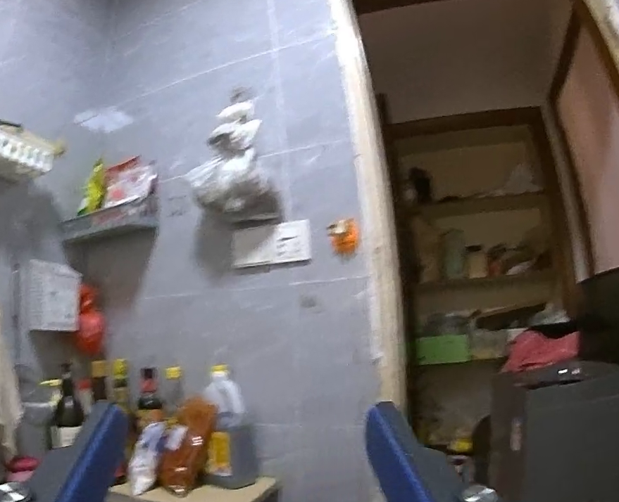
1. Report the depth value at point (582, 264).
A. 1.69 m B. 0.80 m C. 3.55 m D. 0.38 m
A
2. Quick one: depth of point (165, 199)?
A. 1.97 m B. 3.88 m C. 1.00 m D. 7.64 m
C
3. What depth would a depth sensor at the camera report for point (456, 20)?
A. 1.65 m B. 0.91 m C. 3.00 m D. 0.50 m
A
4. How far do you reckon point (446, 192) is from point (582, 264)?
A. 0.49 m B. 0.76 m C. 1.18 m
B
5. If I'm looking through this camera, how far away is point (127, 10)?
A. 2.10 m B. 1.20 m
B
